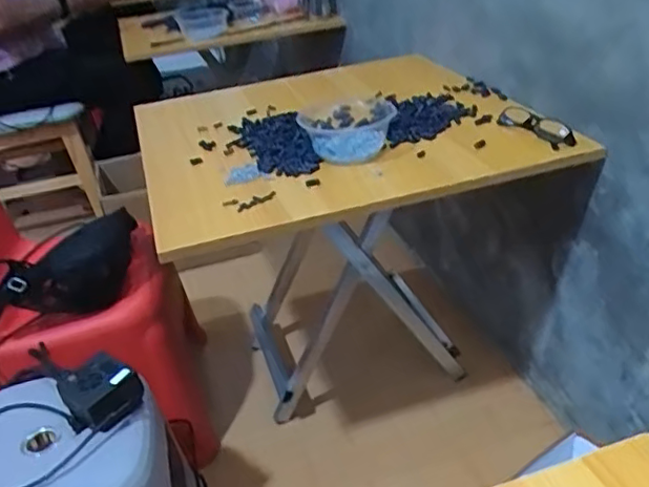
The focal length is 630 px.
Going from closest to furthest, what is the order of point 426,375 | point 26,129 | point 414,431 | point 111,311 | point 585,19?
point 585,19
point 111,311
point 414,431
point 426,375
point 26,129

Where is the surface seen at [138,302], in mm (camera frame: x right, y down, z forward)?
(-293, 93, 978)

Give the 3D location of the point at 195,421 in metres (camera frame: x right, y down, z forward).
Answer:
(-0.258, 0.357, 1.246)

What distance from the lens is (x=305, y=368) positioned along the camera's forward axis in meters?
1.13

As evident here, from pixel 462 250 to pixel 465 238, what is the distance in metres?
0.04

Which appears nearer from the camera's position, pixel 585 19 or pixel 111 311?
pixel 585 19

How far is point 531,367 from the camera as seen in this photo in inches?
46.00

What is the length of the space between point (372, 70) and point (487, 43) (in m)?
0.24

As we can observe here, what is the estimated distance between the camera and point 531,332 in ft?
3.79

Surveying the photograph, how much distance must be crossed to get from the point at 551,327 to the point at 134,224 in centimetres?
77.8

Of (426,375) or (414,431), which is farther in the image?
(426,375)

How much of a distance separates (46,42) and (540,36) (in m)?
1.52

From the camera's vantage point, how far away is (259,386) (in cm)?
123.5

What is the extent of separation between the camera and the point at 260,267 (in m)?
1.71

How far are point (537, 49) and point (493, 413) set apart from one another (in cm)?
61.4

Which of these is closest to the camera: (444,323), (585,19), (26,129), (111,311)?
(585,19)

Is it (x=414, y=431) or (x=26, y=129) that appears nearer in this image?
(x=414, y=431)

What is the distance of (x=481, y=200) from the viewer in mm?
1223

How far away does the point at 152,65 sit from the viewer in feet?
6.69

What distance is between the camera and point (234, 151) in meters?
0.97

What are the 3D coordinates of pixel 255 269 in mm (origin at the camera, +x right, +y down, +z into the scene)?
(-188, 70, 1707)

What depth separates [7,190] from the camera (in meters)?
1.76

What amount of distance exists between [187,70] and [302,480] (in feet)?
5.07
